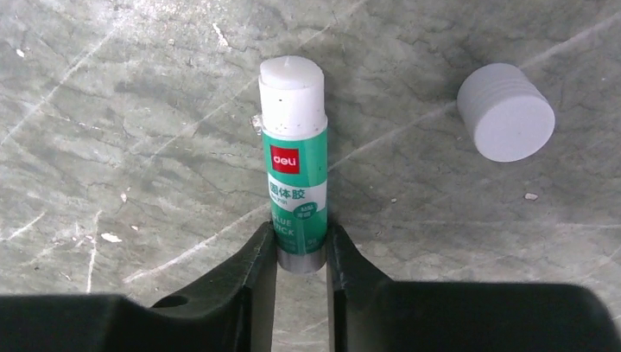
Query: distance from the uncapped green-and-white glue stick at x=294, y=164 to the surface at x=39, y=221?
Result: about 12.9 cm
Query: How far away from the viewer does the surface at x=557, y=99 sit?
Result: about 10.9 cm
Query: ok so the uncapped green-and-white glue stick at x=294, y=164 and the surface at x=39, y=221, which one is further away from the camera in this shot
Result: the surface at x=39, y=221
